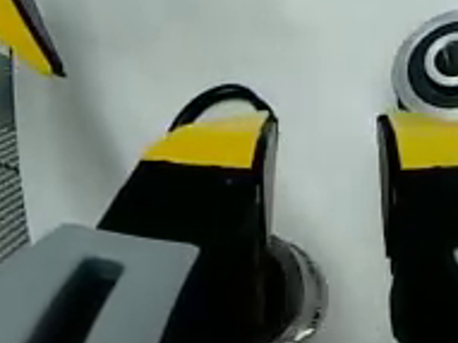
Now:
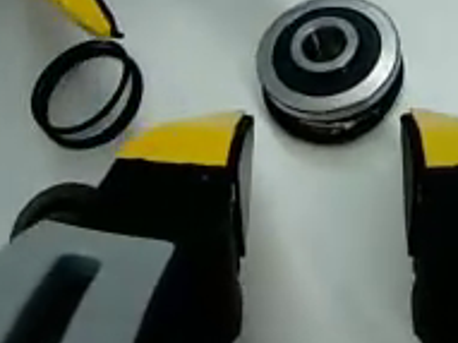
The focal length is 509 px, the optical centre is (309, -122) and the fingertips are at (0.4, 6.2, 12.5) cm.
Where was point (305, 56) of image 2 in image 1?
[439, 71]
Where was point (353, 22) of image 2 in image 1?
out of view
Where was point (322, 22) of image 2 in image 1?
[451, 38]
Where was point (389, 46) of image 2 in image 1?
out of view
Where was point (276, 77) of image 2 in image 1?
[413, 93]
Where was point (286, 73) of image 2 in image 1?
[422, 88]
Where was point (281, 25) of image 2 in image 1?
[413, 43]
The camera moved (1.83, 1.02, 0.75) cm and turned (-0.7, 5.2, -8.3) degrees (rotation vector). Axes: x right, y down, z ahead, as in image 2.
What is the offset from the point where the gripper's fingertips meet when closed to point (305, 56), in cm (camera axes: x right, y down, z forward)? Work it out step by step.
Same point in image 1: (439, 71)
Lens distortion: too large to triangulate
Estimated depth ≈ 13.9 cm
Right of the camera ≈ -0.1 cm
Down from the camera ≈ 5.1 cm
Offset = (right, down, depth) − fingertips = (-0.1, 5.1, 13.9) − (0.4, 6.2, 12.5) = (-0.5, -1.1, 1.4) cm
Between the fingers? maybe
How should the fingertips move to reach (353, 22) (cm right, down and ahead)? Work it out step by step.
Same point in image 1: out of view, so can't triangulate
Estimated depth ≈ 14.4 cm
Right of the camera = (x − centre x) × depth / focal length = (353 − 309) × 14.4 / 509 = 1.2 cm
Down from the camera = (y − centre y) × depth / focal length = (22 − (-122)) × 14.4 / 509 = 4.1 cm
Offset = (right, down, depth) − fingertips = (1.2, 4.1, 14.4) − (0.4, 6.2, 12.5) = (0.8, -2.1, 1.9) cm
Between the fingers? no
